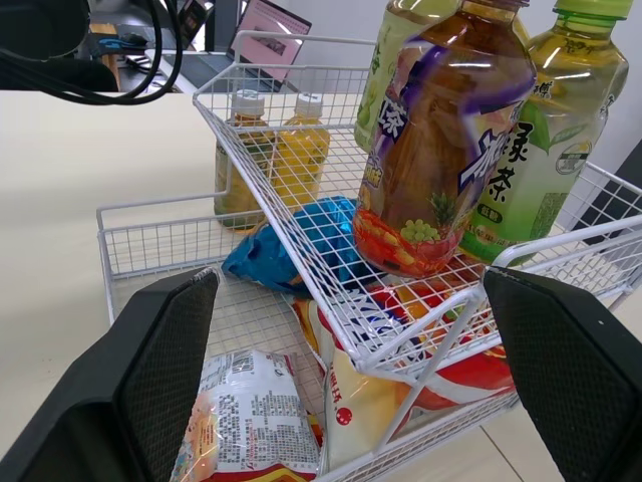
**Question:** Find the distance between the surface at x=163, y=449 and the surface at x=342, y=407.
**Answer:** 19.1 cm

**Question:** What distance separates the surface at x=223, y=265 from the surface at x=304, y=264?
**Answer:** 24.0 cm

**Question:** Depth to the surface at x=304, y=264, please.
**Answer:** 16.7 cm

